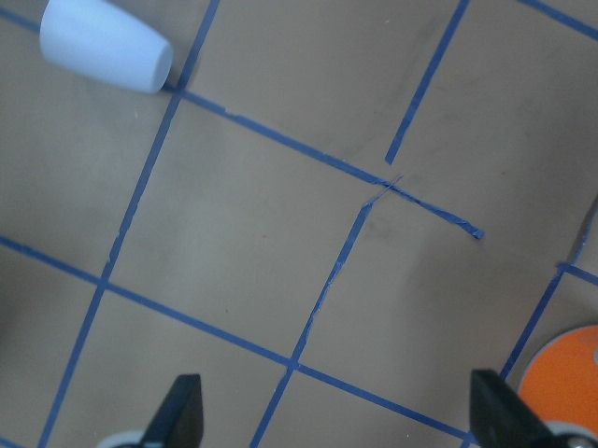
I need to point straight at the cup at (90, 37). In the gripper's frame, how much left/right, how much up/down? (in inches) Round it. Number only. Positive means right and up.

(-8, 8)

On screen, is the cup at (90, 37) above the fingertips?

yes

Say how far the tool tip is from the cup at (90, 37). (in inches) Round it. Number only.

16

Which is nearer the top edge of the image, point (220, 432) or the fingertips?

the fingertips

